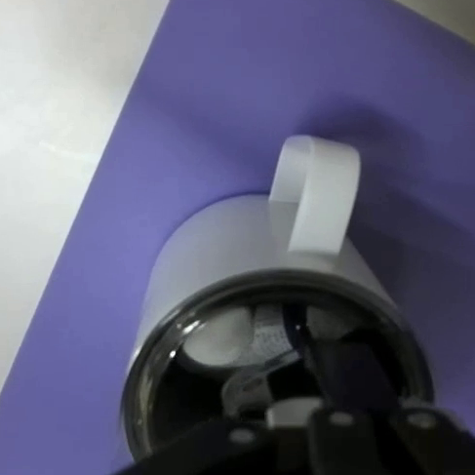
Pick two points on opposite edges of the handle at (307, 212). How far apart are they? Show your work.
Real size ≈ 3.2 cm
Edge pixels: (298, 252), (326, 140)
Size in pixels = √((326 - 298)² + (252 - 140)²) = 115 px
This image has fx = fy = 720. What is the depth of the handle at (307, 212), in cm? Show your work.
Depth = focal length · real size / size in pixels = 720 · 3.2 / 115 = 20.0 cm
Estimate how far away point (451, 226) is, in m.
0.28
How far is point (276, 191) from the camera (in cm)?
25.7
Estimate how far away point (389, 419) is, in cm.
12.9
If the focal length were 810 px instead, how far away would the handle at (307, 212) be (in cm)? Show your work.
Depth = focal length · real size / size in pixels = 810 · 3.2 / 115 = 22.5 cm
